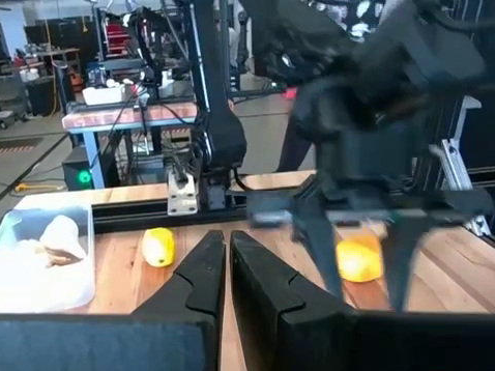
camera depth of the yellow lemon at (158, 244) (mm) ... 452
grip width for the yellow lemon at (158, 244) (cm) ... 4.5
